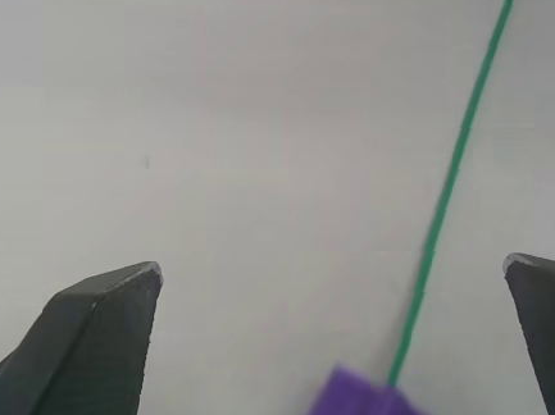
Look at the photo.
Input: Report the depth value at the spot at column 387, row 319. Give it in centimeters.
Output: 14.3 centimeters
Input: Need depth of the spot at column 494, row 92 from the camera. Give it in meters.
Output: 0.192 meters
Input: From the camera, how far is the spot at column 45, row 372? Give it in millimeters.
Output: 60 millimeters
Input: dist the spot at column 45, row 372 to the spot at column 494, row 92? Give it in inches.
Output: 7.2 inches
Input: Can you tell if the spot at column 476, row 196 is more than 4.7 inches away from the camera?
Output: yep
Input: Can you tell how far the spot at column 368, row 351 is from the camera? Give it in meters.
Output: 0.138 meters
